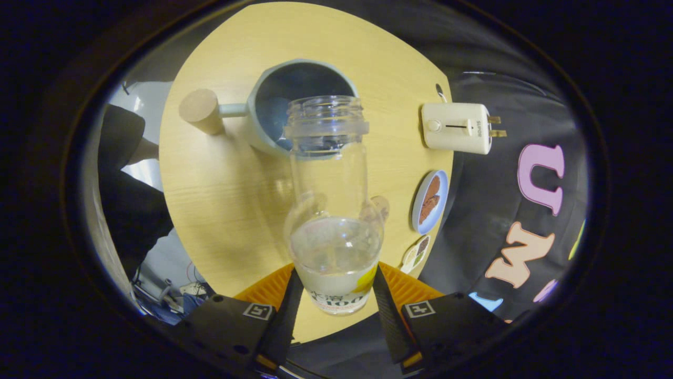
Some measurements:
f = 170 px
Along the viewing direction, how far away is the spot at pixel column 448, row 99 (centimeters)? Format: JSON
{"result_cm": 44.0}
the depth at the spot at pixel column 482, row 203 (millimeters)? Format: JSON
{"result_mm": 597}
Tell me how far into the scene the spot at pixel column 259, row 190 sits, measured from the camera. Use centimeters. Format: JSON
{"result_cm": 21.8}
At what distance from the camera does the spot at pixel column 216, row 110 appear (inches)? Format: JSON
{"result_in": 3.2}
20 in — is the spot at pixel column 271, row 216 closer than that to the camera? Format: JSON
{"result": true}
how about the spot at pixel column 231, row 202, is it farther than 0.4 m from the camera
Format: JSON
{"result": false}
